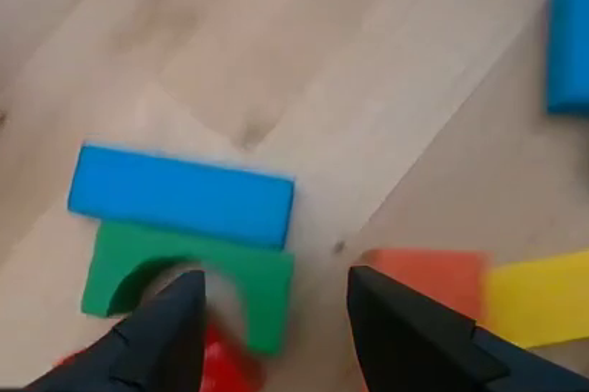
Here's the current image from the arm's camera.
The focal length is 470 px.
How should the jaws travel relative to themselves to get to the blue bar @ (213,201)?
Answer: left by 0.6in, up by 0.3in, forward by 1.9in
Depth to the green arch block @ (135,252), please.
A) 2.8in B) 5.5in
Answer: B) 5.5in
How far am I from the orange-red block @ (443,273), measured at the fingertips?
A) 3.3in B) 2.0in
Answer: B) 2.0in
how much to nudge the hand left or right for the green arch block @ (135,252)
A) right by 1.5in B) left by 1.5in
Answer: B) left by 1.5in
